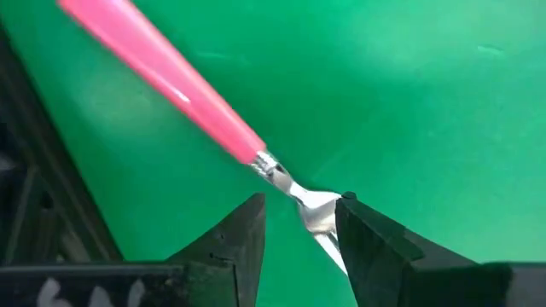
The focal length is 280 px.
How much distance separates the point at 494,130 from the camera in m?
0.13

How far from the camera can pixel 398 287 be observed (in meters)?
0.06

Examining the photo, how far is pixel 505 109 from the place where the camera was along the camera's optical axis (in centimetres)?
12.2

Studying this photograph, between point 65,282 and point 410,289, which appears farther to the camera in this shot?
point 410,289

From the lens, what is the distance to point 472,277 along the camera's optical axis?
41 mm

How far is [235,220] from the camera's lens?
0.08 meters

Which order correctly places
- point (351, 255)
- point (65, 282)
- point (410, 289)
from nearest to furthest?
point (65, 282)
point (410, 289)
point (351, 255)

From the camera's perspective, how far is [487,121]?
12.6 cm

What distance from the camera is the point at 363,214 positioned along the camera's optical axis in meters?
0.08

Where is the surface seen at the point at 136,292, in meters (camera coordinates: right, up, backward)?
(-0.019, -0.018, -0.037)

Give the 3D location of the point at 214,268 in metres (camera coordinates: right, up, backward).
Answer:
(-0.011, -0.019, -0.048)

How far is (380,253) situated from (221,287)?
41mm

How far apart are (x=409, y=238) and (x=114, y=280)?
0.06 metres

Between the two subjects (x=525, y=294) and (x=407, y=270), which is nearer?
(x=525, y=294)

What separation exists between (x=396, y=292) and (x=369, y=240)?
0.01 meters

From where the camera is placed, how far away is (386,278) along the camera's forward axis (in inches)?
2.60

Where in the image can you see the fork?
(192, 98)
